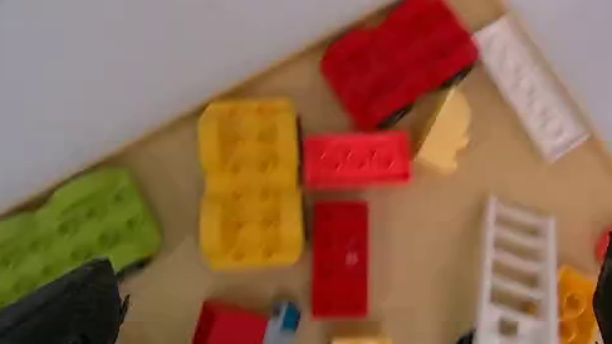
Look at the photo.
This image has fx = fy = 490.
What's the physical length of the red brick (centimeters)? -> Approximately 6 cm.
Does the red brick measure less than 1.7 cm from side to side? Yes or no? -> No.
